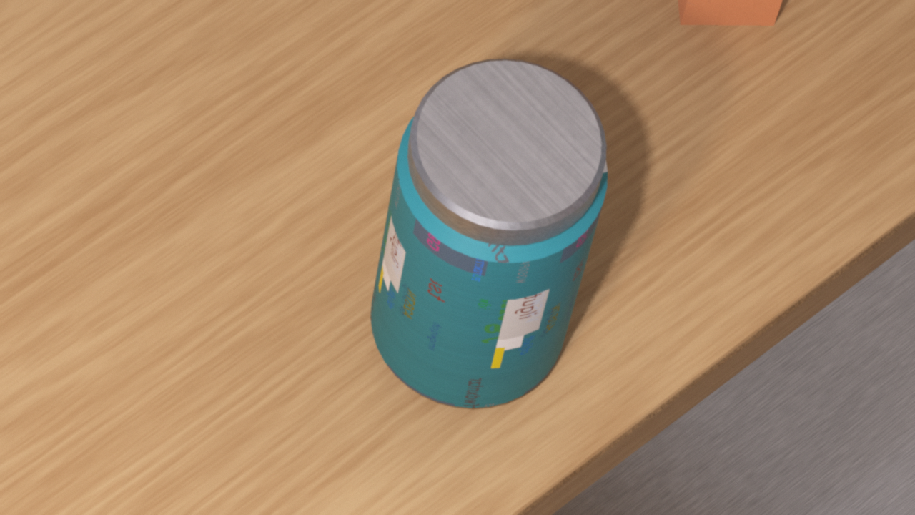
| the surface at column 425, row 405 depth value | 134 centimetres. |
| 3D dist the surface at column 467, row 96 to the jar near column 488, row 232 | 5 centimetres. |
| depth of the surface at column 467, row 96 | 124 centimetres. |
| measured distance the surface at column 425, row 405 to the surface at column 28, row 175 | 17 centimetres. |
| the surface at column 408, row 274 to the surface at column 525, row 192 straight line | 7 centimetres. |
